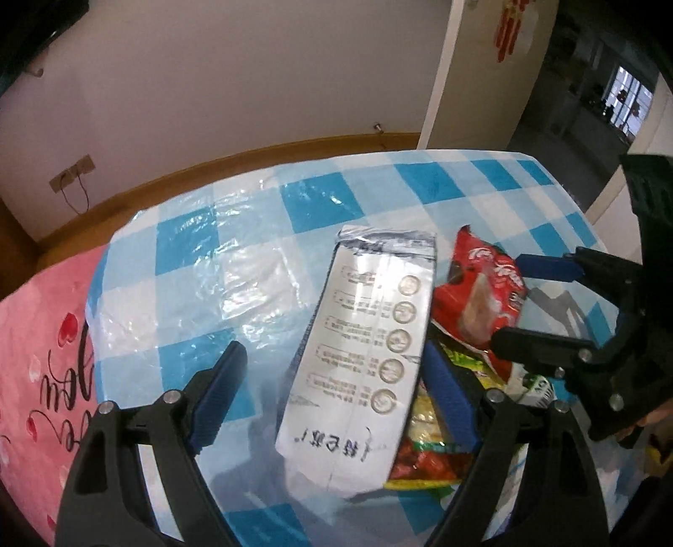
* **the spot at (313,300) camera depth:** 162 millimeters
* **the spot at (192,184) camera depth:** 1096 millimeters
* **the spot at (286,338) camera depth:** 149 millimeters
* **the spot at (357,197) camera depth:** 210 millimeters
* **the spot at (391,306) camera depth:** 121 millimeters
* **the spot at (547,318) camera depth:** 162 millimeters
